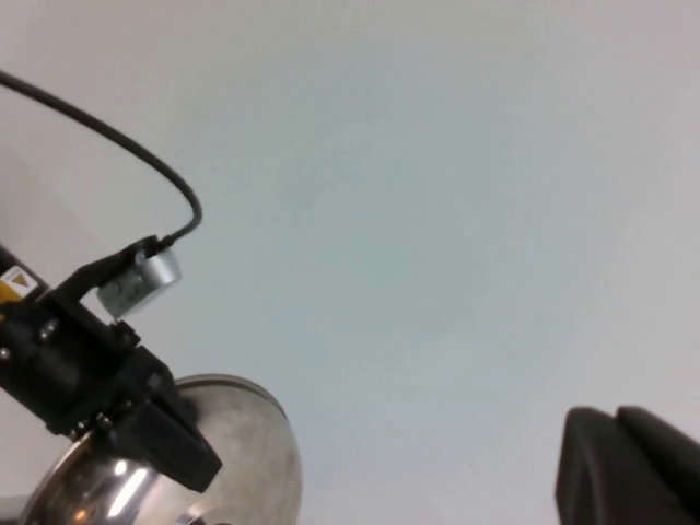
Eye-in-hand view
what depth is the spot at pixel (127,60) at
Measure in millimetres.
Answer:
I'd say 689 millimetres.
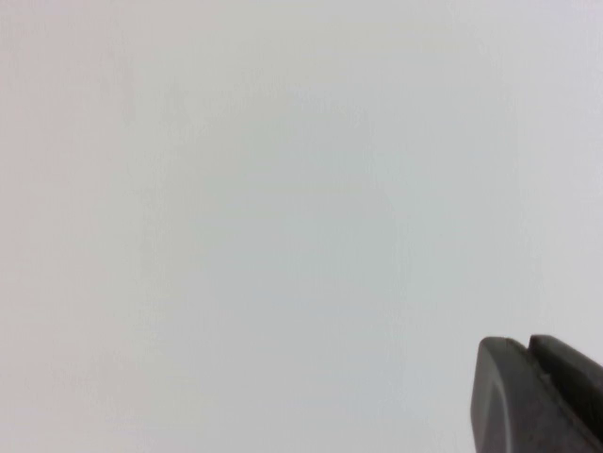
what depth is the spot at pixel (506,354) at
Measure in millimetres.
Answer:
I'd say 101 millimetres.
